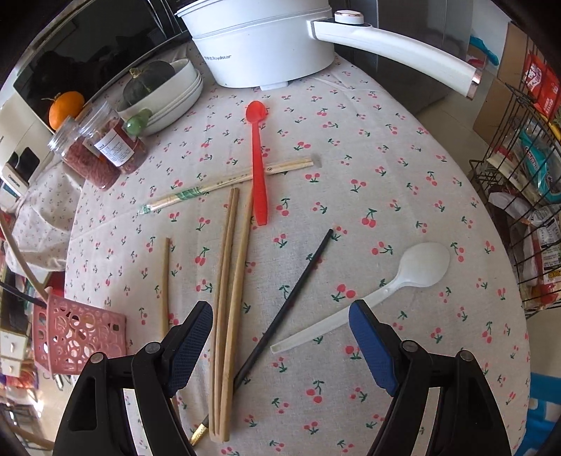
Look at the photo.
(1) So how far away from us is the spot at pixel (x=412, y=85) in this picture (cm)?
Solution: 41.2 cm
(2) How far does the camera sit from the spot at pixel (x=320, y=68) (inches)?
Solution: 9.4 in
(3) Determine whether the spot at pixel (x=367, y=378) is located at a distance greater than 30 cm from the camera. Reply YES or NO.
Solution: NO
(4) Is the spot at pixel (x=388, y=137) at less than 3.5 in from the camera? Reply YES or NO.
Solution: NO
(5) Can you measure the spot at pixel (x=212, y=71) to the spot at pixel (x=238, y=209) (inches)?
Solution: 10.2 in
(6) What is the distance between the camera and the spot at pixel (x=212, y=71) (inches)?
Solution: 9.7 in
